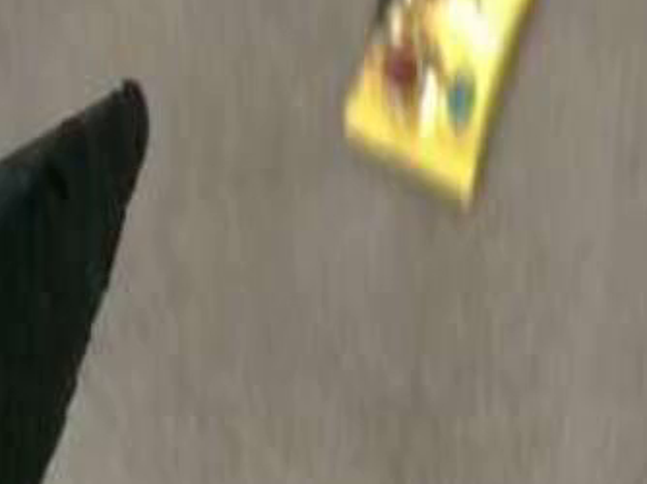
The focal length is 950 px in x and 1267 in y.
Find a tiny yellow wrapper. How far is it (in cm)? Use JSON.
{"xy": [446, 41], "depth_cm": 37.7}
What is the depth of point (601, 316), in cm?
35.8
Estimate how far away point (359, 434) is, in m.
0.372
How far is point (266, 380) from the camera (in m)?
0.382
